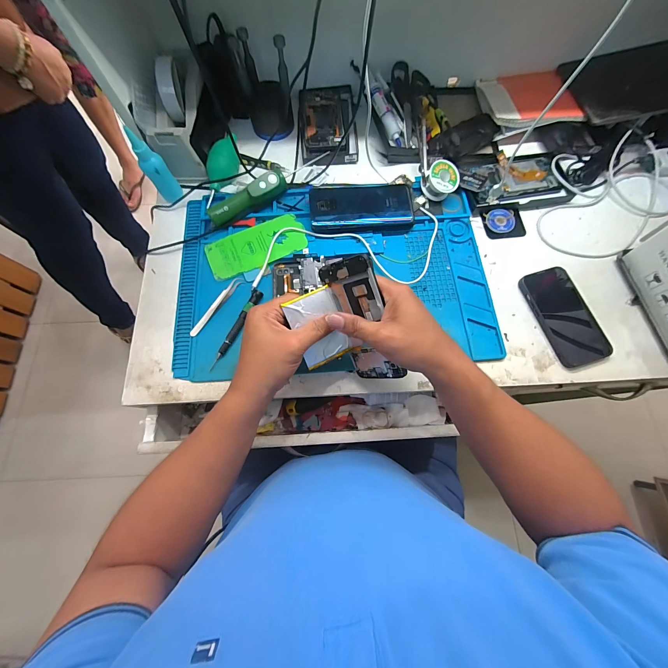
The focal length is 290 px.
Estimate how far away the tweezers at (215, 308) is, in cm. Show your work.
Opposite edges: (239, 279), (190, 336)
Physical size parallel to the image plane ≈ 11.4 cm
Apparent size = √((239 - 190)² + (336 - 279)²) = 75 px
Distance from the camera = focal length · physical size / apparent size = 290 · 11.4 / 75 = 44.1 cm
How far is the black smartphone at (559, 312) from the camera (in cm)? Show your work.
Opposite edges: (537, 272), (592, 364)
Physical size parallel to the image plane ≈ 16.1 cm
Apparent size = √((592 - 537)² + (364 - 272)²) = 107 px
Distance from the camera = focal length · physical size / apparent size = 290 · 16.1 / 107 = 43.6 cm
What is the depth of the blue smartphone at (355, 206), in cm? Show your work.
Opposite edges: (309, 211), (413, 205)
Physical size parallel to the image plane ≈ 16.9 cm
Apparent size = √((413 - 309)² + (211 - 205)²) = 104 px
Distance from the camera = focal length · physical size / apparent size = 290 · 16.9 / 104 = 47.1 cm
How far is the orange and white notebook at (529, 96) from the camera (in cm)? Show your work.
Opposite edges: (480, 106), (572, 96)
Physical size parallel to the image plane ≈ 16.9 cm
Apparent size = √((572 - 480)² + (106 - 96)²) = 93 px
Distance from the camera = focal length · physical size / apparent size = 290 · 16.9 / 93 = 52.7 cm
